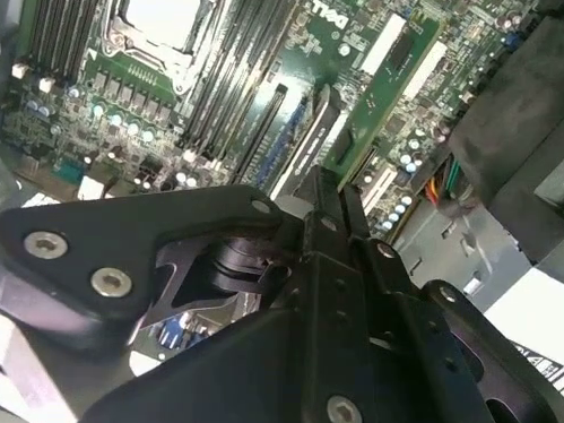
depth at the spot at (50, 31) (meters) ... 0.324
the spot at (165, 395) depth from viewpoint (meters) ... 0.064
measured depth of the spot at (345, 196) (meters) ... 0.155
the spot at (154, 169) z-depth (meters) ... 0.374
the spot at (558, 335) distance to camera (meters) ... 0.234
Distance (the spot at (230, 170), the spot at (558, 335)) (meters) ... 0.255
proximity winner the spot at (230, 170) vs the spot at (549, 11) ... spot at (549, 11)
